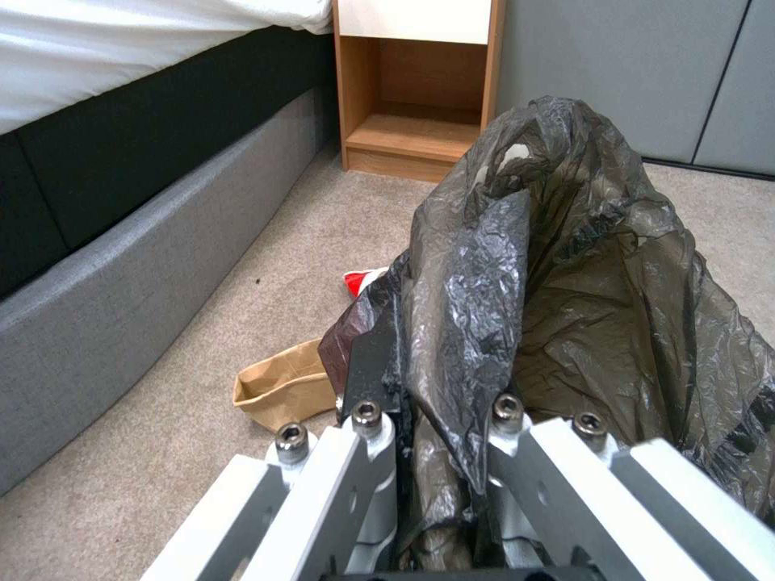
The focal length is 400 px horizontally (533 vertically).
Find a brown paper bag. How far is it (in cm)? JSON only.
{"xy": [286, 388], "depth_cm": 55.1}
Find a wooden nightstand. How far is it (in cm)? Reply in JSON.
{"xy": [418, 61], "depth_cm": 123.4}
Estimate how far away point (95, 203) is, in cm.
54.2
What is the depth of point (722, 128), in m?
1.03
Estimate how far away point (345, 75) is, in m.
1.04
